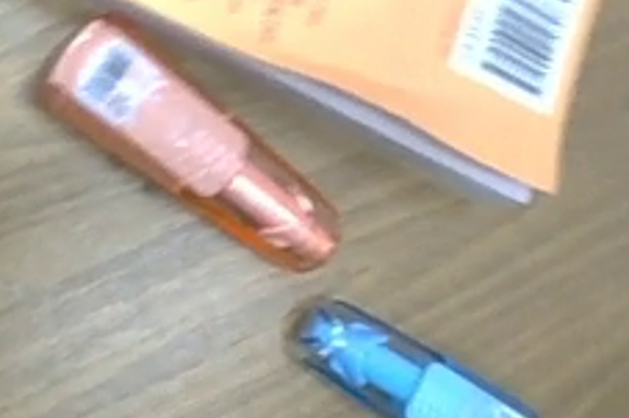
depth from camera for the blue stick at pixel (419, 388)
(Unit: cm)
30.8
Does this frame include the orange capped tube? Write 1 for yes and 0 for no.
1
